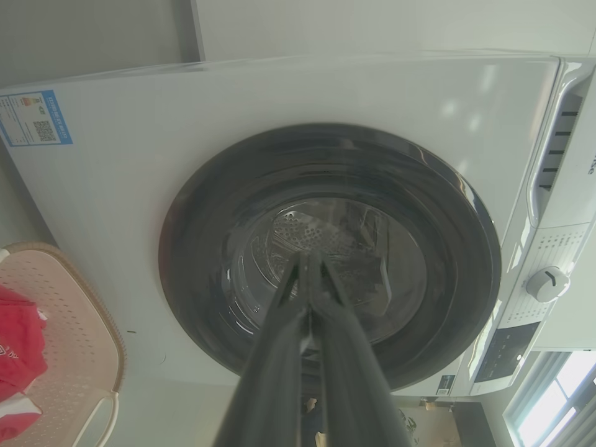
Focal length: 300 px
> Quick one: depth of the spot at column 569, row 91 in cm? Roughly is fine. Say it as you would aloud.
thirty-three centimetres
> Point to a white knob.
column 547, row 284
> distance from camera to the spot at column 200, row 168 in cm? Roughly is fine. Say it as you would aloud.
thirty-eight centimetres
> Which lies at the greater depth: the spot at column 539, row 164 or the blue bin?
blue bin not found
